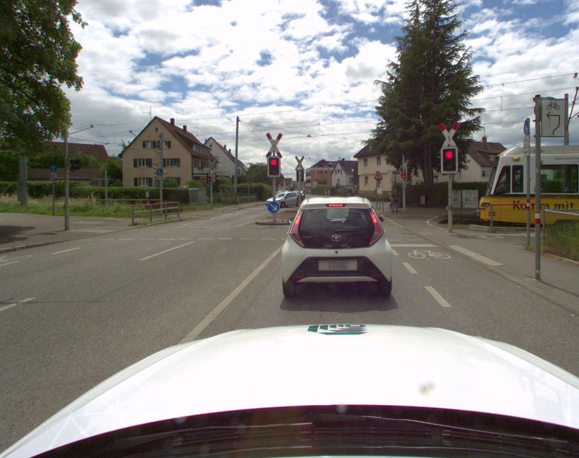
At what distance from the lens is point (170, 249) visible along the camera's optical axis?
10.3 metres

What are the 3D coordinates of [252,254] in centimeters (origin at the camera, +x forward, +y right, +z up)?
(912, -85, -59)

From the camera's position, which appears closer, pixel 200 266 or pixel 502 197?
pixel 200 266

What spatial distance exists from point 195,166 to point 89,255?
165 feet

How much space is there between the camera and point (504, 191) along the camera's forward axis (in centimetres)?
1446

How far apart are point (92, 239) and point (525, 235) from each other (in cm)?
1488

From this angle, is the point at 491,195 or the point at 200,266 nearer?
the point at 200,266

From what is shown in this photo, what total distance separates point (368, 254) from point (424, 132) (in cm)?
2434

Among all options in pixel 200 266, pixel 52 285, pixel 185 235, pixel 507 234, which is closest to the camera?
pixel 52 285

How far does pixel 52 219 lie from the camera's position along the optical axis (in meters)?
21.0

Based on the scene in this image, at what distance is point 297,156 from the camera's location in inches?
1165

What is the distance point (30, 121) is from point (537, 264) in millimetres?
17856

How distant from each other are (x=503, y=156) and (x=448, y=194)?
11674mm

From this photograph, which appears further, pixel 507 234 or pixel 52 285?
pixel 507 234

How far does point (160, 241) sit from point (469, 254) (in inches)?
368

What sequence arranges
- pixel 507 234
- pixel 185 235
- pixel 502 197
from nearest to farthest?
pixel 507 234 < pixel 185 235 < pixel 502 197

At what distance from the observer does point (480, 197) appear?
49.8ft

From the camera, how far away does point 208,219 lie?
73.9 ft

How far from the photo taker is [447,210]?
24239 millimetres

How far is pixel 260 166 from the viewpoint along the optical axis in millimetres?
72570

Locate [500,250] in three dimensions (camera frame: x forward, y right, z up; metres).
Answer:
(8.39, 5.28, -0.54)

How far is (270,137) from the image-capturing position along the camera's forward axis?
679 inches

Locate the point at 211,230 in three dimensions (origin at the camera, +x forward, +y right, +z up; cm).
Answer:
(1518, -308, 0)
